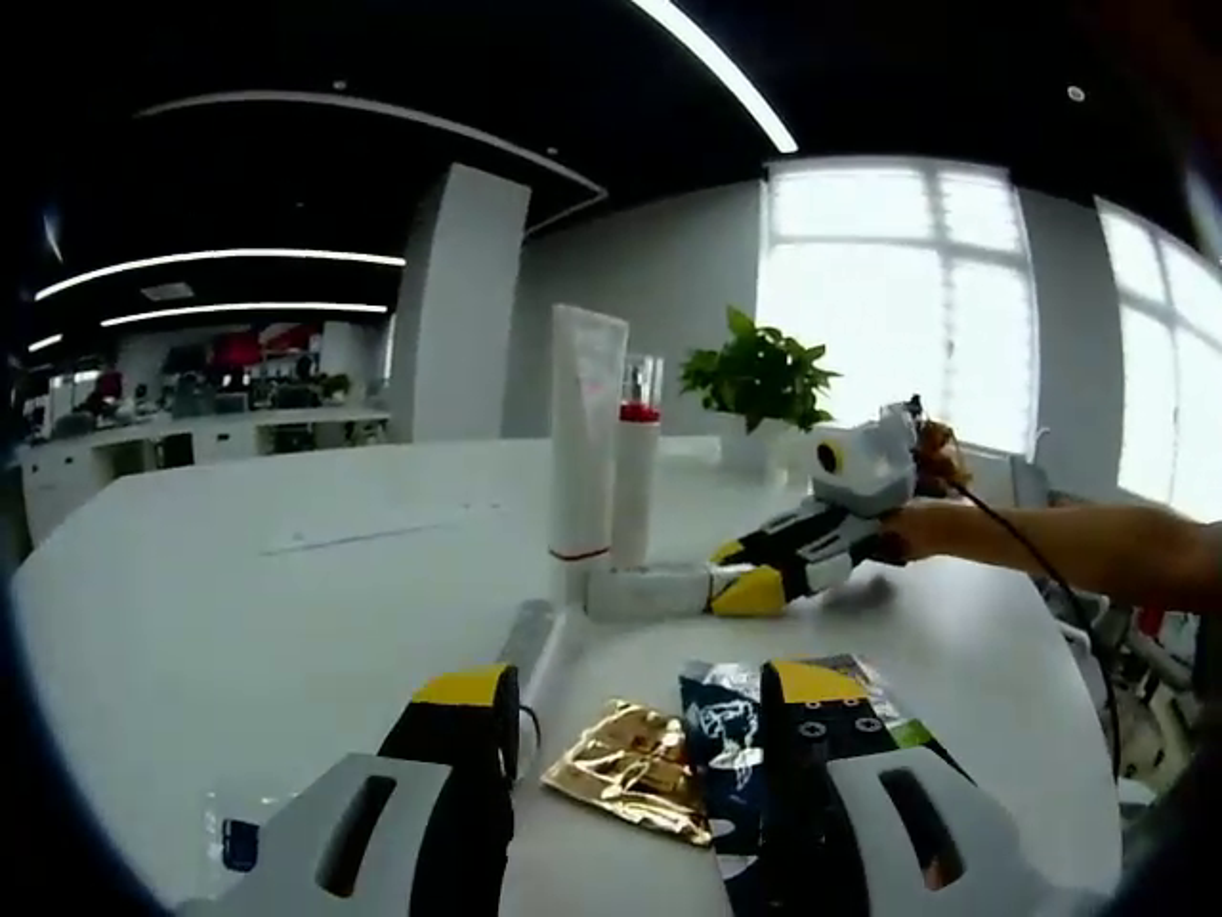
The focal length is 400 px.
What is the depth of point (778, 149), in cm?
182.1
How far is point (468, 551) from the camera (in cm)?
31.4
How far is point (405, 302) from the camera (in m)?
2.42
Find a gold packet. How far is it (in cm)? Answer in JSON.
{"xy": [625, 768], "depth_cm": 12.2}
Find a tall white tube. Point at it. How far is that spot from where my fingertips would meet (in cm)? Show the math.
Where the fingertips would meet: pixel (622, 636), depth ≈ 12.4 cm
Tall white tube: pixel (587, 339), depth ≈ 22.5 cm
Ahead = object depth - fingertip depth = 22.5 - 12.4 = 10.1 cm
Right of the fingertips ≈ -2.3 cm
Down from the fingertips ≈ -13.3 cm
Total distance = √(ahead² + right² + down²) = √(10.1² + (-2.3)² + (-13.3)²) = 16.9 cm
